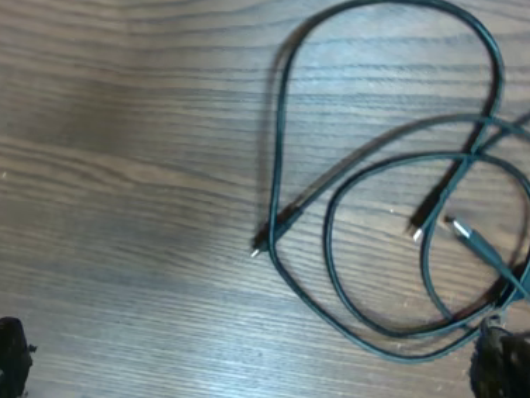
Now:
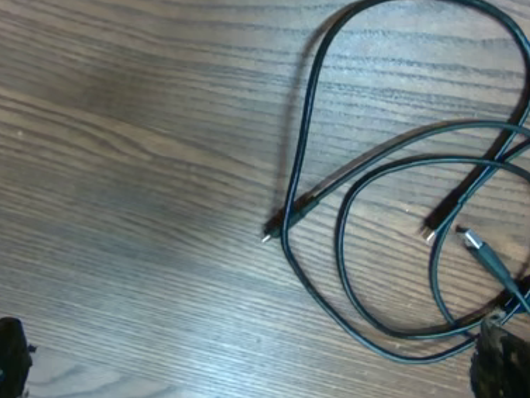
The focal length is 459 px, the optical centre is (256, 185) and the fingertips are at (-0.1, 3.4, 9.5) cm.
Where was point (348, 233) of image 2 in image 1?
[336, 239]
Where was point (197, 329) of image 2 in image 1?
[198, 349]
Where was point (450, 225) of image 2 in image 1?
[436, 221]
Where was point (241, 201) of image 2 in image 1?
[227, 219]
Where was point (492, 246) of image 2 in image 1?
[482, 235]
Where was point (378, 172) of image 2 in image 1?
[358, 176]
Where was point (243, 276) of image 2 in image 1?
[237, 292]
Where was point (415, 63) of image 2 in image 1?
[382, 67]
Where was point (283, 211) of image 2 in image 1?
[268, 224]
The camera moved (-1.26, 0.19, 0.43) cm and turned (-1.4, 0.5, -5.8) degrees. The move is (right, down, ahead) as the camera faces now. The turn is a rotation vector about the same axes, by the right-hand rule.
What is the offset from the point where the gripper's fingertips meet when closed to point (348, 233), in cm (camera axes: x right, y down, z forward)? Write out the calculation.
Match in image 1: (336, 239)
Lens distortion: small
Without the rotation = (336, 239) rotated by (1.4, -0.5, 5.8) degrees = (326, 235)
Parallax in x = 326 − 348 = -22 px
Pixels from centre = 326 − 256 = 70 px
Depth = (focal length × move right − pixels from centre × move ahead) ÷ parallax = (459 × (-1.26) − 70 × 0.43) ÷ (-22) = (-578.34 − 30.1) ÷ (-22) = -608.44 ÷ (-22) = 27.7 cm
Right of the camera = (x − centre x) × depth ÷ focal length = (348 − 256) × 27.7 ÷ 459 = 5.6 cm
Down from the camera = (y − centre y) × depth ÷ focal length = (233 − 185) × 27.7 ÷ 459 = 2.9 cm
Offset = (right, down, depth) − fingertips = (5.6, 2.9, 27.7) − (-0.1, 3.4, 9.5) = (5.7, -0.5, 18.2) cm
Between the fingers? no
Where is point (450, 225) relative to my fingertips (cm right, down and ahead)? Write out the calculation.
Match in image 1: (436, 221)
Lens distortion: small
Without the rotation = (436, 221) rotated by (1.4, -0.5, 5.8) degrees = (427, 227)
Parallax in x = 427 − 450 = -23 px
Pixels from centre = 427 − 256 = 171 px
Depth = (focal length × move right − pixels from centre × move ahead) ÷ parallax = (459 × (-1.26) − 171 × 0.43) ÷ (-23) = (-578.34 − 73.53) ÷ (-23) = -651.87 ÷ (-23) = 28.3 cm
Right of the camera = (x − centre x) × depth ÷ focal length = (450 − 256) × 28.3 ÷ 459 = 12.0 cm
Down from the camera = (y − centre y) × depth ÷ focal length = (225 − 185) × 28.3 ÷ 459 = 2.5 cm
Offset = (right, down, depth) − fingertips = (12.0, 2.5, 28.3) − (-0.1, 3.4, 9.5) = (12.1, -0.9, 18.8) cm
Between the fingers? no
